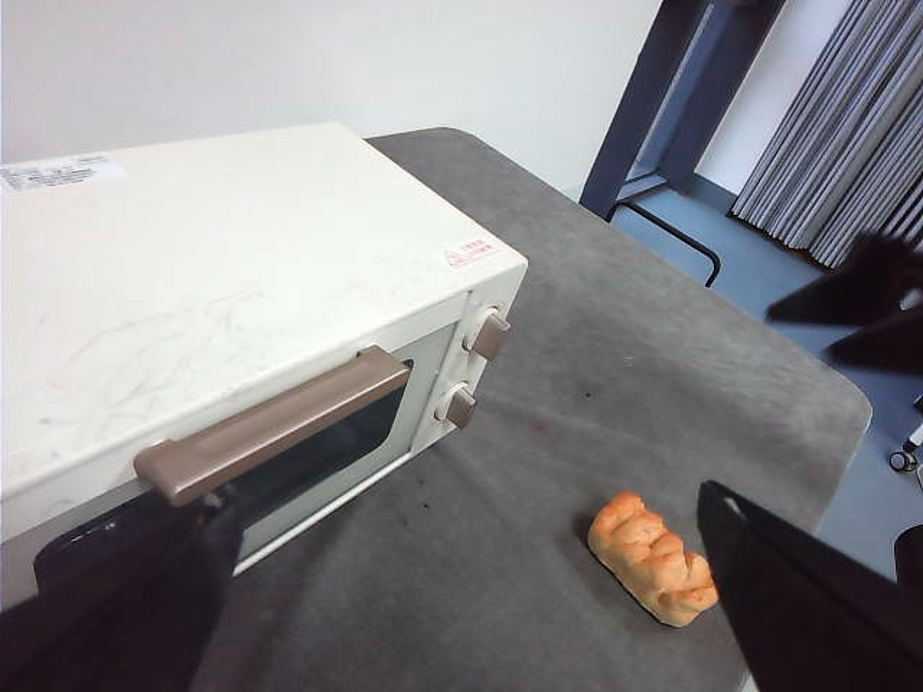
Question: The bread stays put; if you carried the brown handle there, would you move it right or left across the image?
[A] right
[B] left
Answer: A

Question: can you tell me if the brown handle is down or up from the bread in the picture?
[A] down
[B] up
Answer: B

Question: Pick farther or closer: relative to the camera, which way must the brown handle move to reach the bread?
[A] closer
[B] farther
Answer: B

